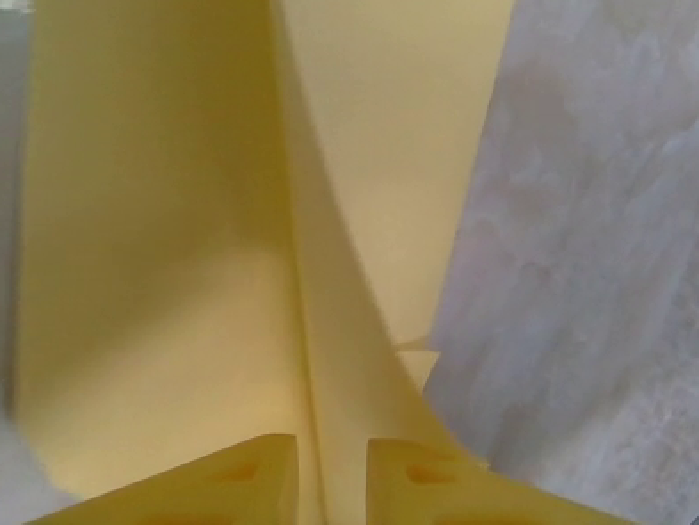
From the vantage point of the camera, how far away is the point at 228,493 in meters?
0.074

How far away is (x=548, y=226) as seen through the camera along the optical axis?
0.192 meters

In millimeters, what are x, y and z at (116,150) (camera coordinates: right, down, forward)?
(-31, -15, 93)

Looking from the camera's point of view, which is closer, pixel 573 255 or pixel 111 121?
pixel 111 121

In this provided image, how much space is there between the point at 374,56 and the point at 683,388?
1.008 feet

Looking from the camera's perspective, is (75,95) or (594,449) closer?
(75,95)

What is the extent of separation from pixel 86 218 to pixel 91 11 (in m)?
0.027

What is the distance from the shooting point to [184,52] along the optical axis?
0.094m

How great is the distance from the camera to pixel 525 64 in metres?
0.155

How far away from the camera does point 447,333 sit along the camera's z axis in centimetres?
17.4

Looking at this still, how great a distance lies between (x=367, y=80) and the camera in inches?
4.79

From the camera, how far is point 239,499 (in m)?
0.073

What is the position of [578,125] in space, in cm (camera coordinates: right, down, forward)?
(6.0, -3.6, 18.3)

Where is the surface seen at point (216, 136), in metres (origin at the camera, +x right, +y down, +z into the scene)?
(-0.020, -0.019, 0.103)

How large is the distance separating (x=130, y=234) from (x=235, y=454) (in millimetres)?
36

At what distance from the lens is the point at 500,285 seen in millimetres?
185

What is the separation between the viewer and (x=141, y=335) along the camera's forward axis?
108 millimetres

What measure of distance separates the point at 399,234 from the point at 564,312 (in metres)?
0.095

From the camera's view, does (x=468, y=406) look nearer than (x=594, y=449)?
Yes

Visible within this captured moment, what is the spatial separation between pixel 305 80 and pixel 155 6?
0.097ft

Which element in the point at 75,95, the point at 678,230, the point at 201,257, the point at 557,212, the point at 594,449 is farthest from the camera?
the point at 594,449

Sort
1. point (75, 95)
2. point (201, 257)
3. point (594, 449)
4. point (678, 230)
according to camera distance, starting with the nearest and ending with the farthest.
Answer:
point (75, 95) → point (201, 257) → point (678, 230) → point (594, 449)

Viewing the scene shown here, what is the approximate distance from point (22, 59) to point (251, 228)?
4.6 centimetres
